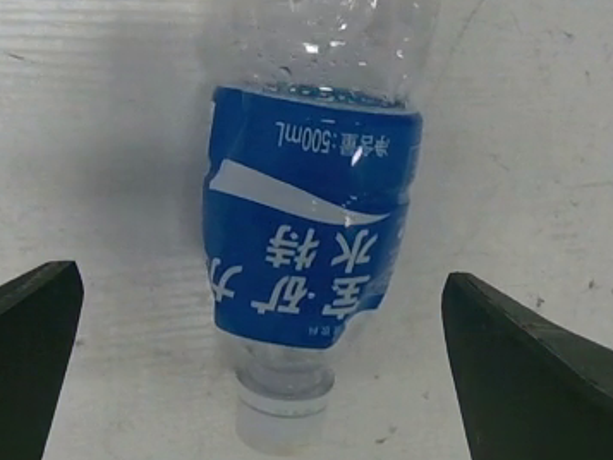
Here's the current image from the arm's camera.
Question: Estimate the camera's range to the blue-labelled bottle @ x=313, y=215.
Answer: 17.8 cm

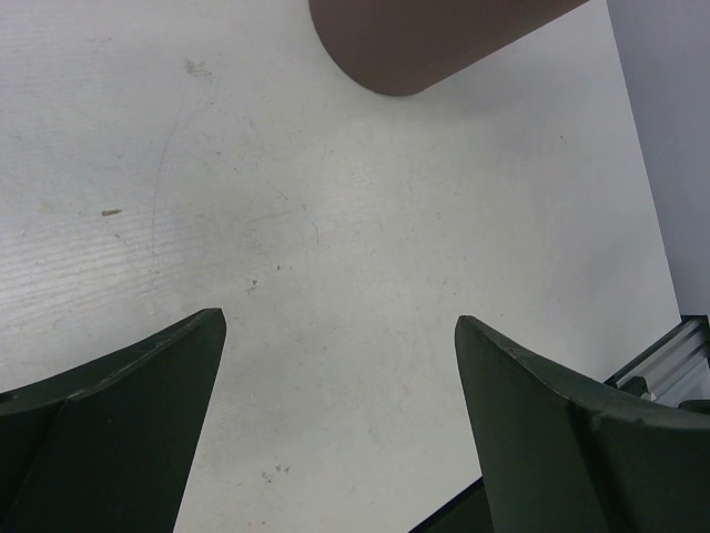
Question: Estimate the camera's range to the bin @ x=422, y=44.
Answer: 33.3 cm

